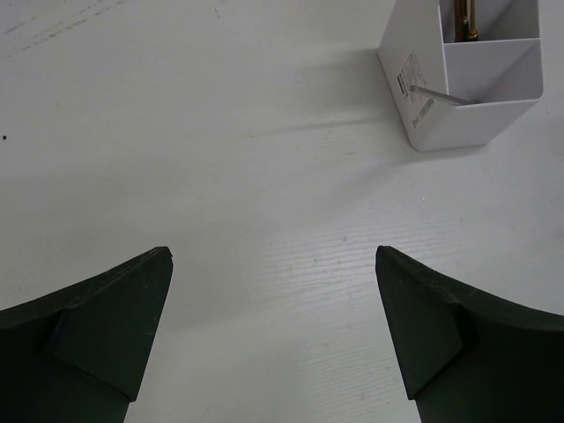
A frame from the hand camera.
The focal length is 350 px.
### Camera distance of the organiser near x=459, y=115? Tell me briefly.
Somewhere near 29.2 centimetres.

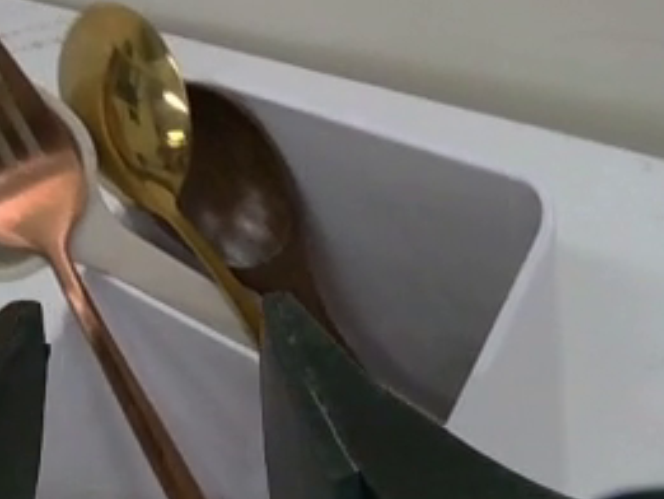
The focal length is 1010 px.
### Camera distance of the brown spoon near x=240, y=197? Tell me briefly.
Somewhere near 22.6 centimetres.

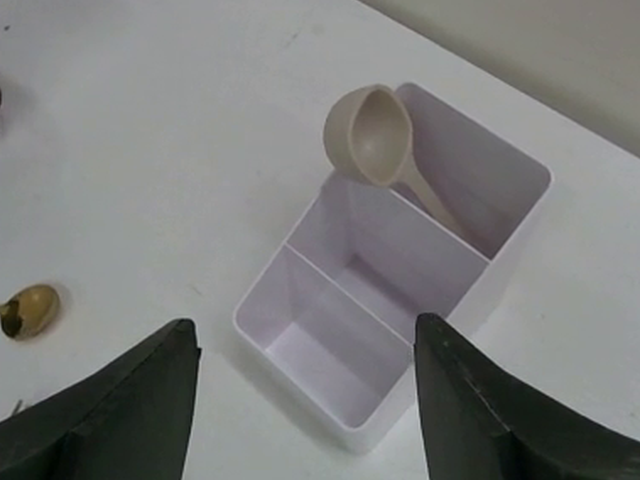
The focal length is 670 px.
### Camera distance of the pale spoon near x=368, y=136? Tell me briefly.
Somewhere near 32.0 centimetres.

